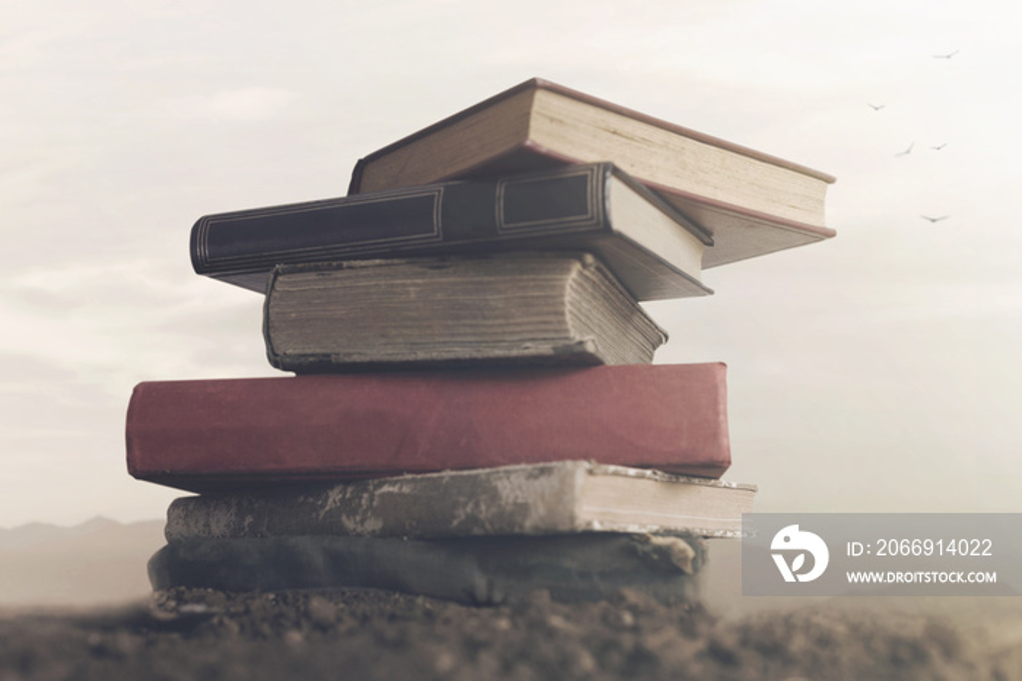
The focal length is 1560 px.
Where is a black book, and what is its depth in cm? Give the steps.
Position in the image: (467, 230)
Endpoints: (191, 234), (700, 230)
Apparent size = sqrt((700 - 191)^2 + (234 - 230)^2) = 509 px
Physical size: about 18.9 cm
Distance = focal length * physical size / apparent size = 1560 * 18.9 / 509 = 57.9 cm
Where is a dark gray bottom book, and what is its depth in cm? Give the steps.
Position in the image: (443, 564)
Endpoints: (149, 564), (701, 564)
Apparent size = 701 - 149 = 552 px
Physical size: about 19.5 cm
Distance = focal length * physical size / apparent size = 1560 * 19.5 / 552 = 55.1 cm
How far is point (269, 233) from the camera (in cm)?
61.6
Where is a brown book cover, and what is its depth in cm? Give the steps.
Position in the image: (428, 421)
Endpoints: (126, 434), (726, 412)
Apparent size = sqrt((726 - 126)^2 + (434 - 412)^2) = 600 px
Physical size: about 22.1 cm
Distance = focal length * physical size / apparent size = 1560 * 22.1 / 600 = 57.5 cm
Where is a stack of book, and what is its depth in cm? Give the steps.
Position in the image: (472, 367)
Endpoints: (151, 566), (822, 174)
Apparent size = sqrt((822 - 151)^2 + (566 - 174)^2) = 777 px
Physical size: about 28.7 cm
Distance = focal length * physical size / apparent size = 1560 * 28.7 / 777 = 57.6 cm
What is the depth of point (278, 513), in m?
0.600
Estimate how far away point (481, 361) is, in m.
0.572
